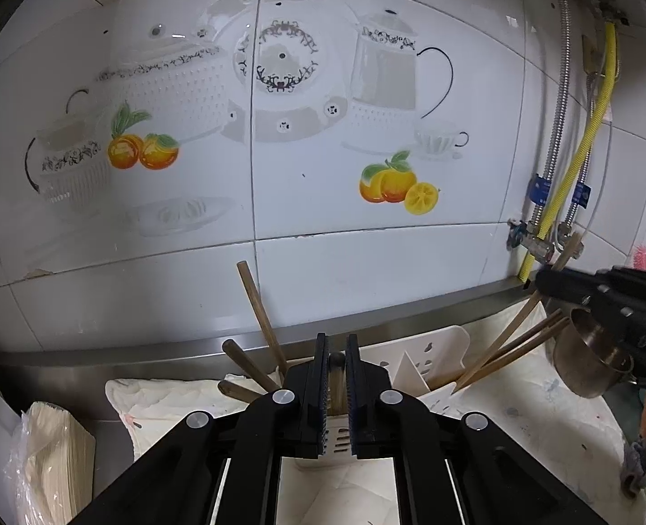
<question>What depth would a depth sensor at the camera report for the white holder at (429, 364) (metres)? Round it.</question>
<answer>0.28 m</answer>
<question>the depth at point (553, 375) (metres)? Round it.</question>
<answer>0.34 m</answer>
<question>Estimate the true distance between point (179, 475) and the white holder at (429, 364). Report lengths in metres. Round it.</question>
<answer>0.29 m</answer>
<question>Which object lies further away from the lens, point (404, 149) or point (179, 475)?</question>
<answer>point (404, 149)</answer>
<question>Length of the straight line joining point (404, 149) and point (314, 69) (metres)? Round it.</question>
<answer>0.11 m</answer>
